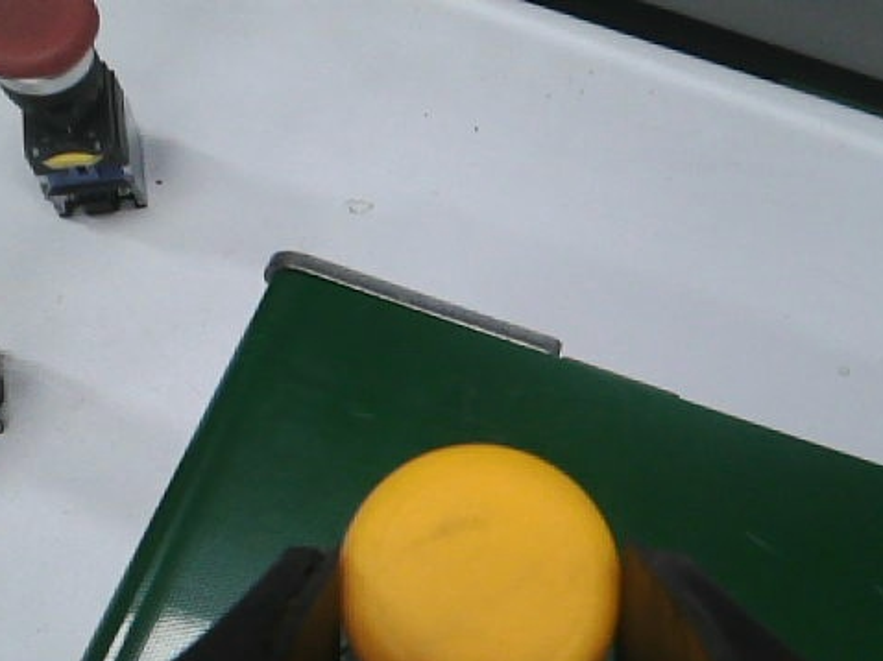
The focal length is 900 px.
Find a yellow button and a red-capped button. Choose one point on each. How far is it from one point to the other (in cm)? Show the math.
Yellow button: pixel (477, 554), depth: about 12.0 cm
Red-capped button: pixel (13, 37), depth: about 24.7 cm
Offset across the image: about 17.3 cm
Depth offset = 24.7 - 12.0 = 12.7 cm
Distance = sqrt(offset across the image^2 + depth offset^2) = sqrt(17.3^2 + 12.7^2) = 21.5 cm
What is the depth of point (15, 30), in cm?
24.8
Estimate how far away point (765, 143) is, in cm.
35.1
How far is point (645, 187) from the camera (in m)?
0.34
